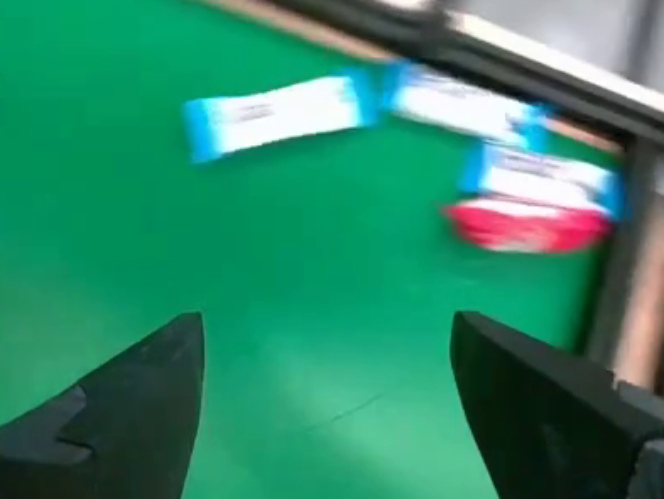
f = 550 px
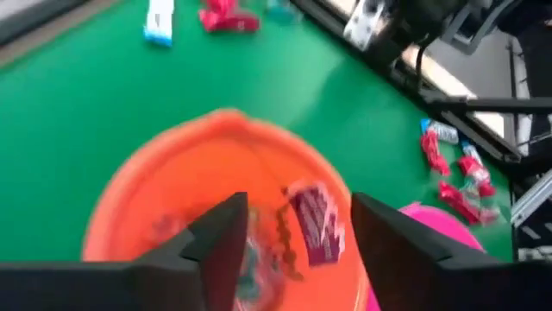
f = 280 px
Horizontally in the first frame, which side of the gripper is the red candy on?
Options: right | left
right
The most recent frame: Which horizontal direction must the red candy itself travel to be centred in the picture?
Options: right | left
left
